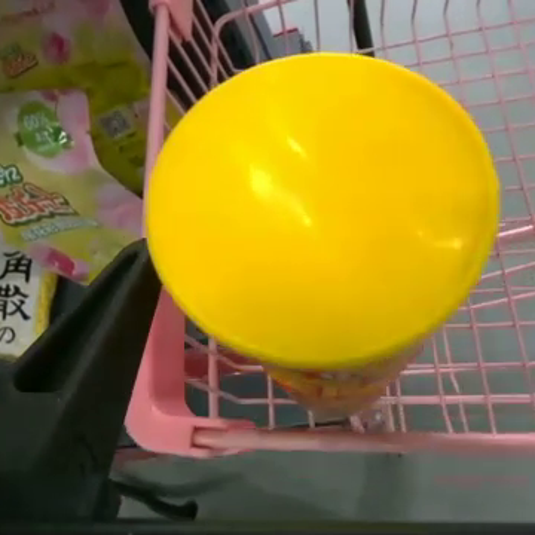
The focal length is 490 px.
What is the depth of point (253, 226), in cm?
8.6
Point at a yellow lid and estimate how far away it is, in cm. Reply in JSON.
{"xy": [323, 187], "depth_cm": 8.7}
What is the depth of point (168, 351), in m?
0.192
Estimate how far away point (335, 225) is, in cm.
8.5
